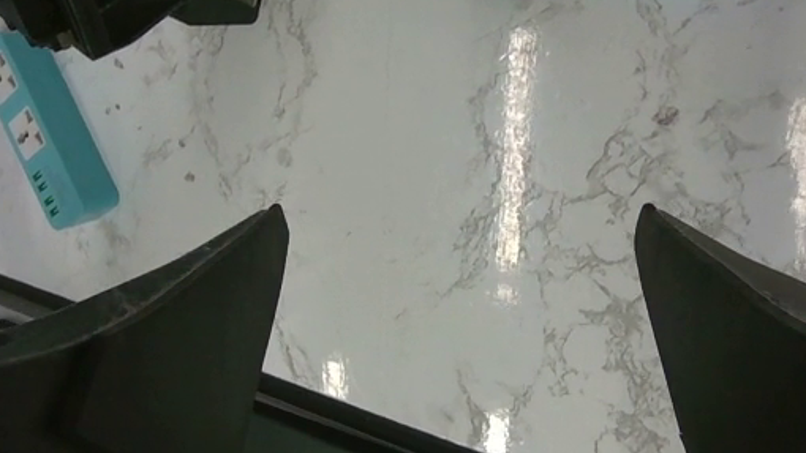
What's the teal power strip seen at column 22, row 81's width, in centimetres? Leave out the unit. 5.6
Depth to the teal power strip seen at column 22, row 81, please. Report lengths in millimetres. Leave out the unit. 469
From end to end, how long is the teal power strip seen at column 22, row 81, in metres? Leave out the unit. 0.160
